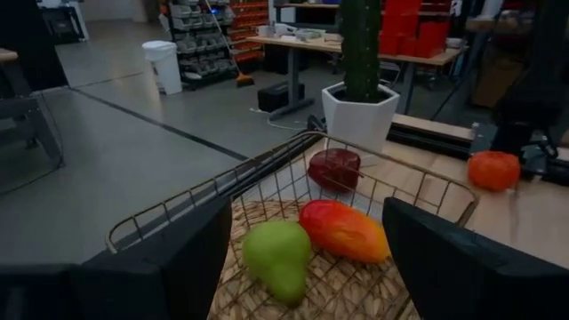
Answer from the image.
the green fruit at (x=277, y=240) physical width: 70 millimeters
depth to the green fruit at (x=277, y=240): 309 millimeters
